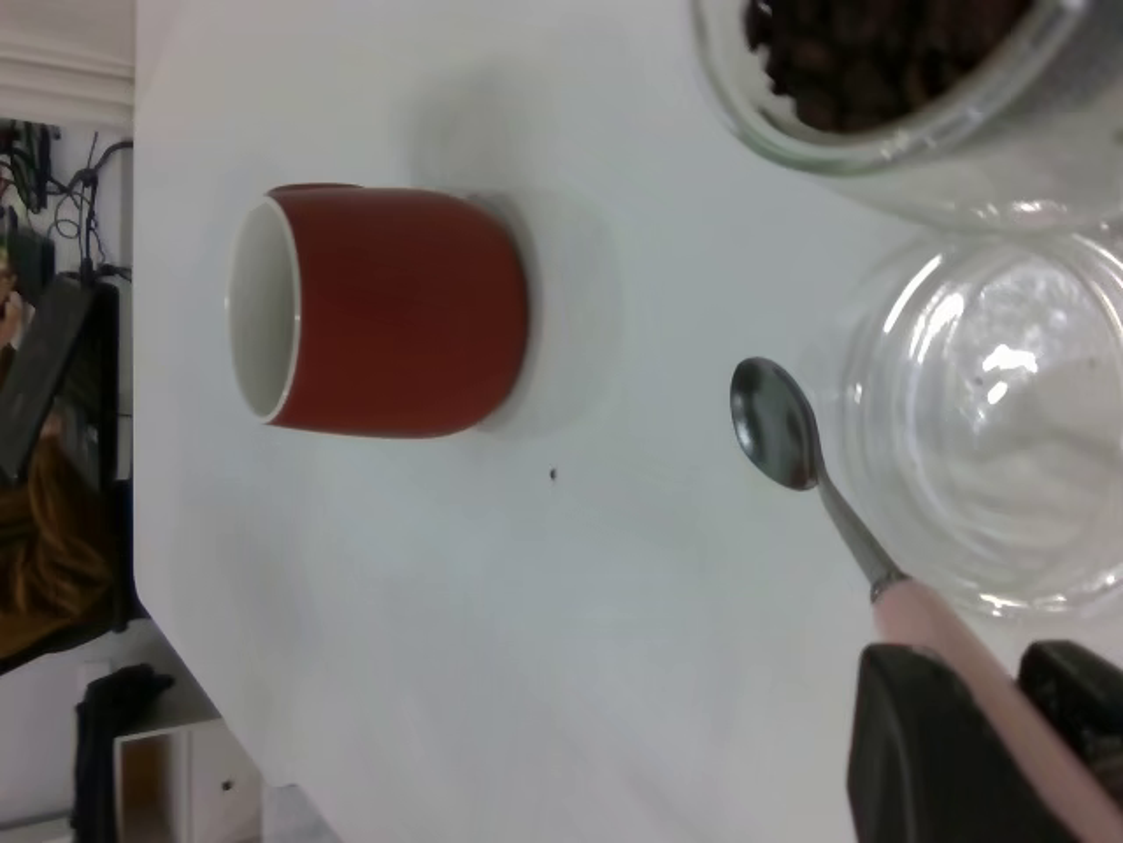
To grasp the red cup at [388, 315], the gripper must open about 0.114 m.
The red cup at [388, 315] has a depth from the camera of 0.354 m.
